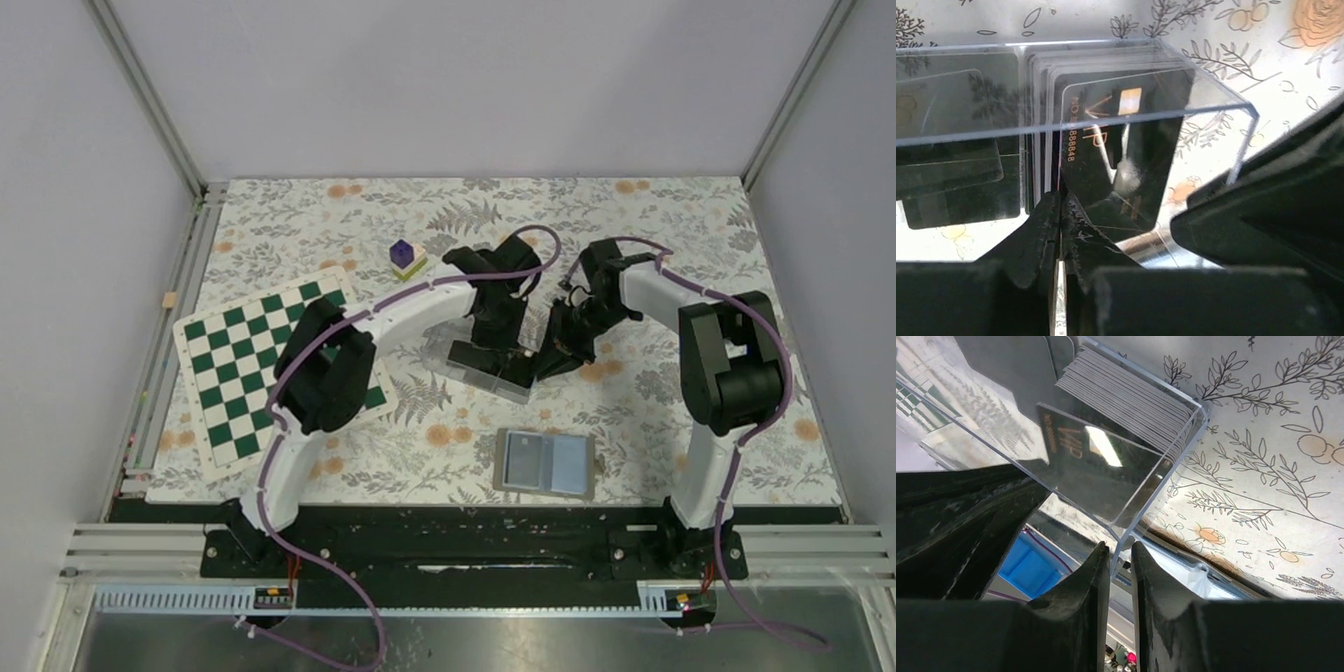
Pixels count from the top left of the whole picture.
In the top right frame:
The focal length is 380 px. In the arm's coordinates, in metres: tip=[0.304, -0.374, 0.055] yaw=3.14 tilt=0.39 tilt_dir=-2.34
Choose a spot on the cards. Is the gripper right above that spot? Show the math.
Cards: pixel (1113, 147)
Going straight down, the gripper lands at: (1049, 174)
Error right in the image ≈ 0.024 m
Error up in the image ≈ 0.016 m
Image right, in the arm's axes = (cos(yaw), sin(yaw)) = (cos(3.14), sin(3.14)) = (-1.000, 0.002)
Image up, in the arm's axes = (-sin(yaw), cos(yaw)) = (-0.002, -1.000)
Move = error right * image right + error up * image up = 0.024 * (-1.000, 0.002) + 0.016 * (-0.002, -1.000) = (-0.024, -0.016) m
Target = tip + move = (0.304, -0.374) + (-0.024, -0.016) = (0.280, -0.390) m
Distance to move = sqrt((-0.024)^2 + (-0.016)^2) = 0.029 m
Lined up (within 0.02 m)? 0.029 >= 0.02, so no
